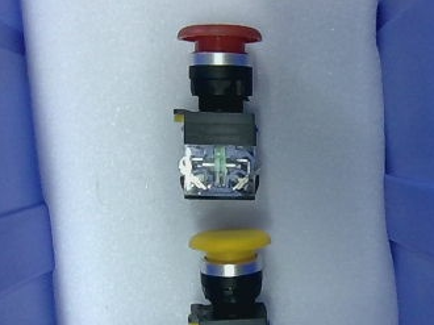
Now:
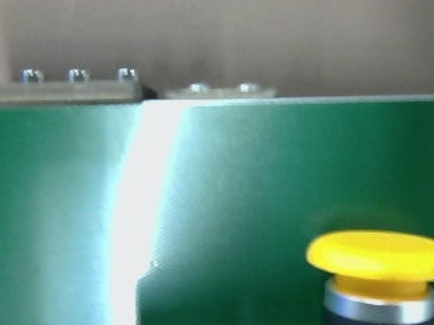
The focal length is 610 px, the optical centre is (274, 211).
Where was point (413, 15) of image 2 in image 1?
out of view
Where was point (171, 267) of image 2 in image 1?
out of view
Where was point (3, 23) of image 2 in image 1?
out of view
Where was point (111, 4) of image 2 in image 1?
out of view
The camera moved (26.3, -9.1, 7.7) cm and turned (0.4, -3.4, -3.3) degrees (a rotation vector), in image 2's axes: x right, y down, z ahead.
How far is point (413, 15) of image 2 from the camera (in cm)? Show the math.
In image 1: out of view, so can't triangulate
Estimated depth ≈ 24.0 cm
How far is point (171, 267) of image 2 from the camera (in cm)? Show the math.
In image 1: out of view, so can't triangulate
Estimated depth ≈ 18.4 cm
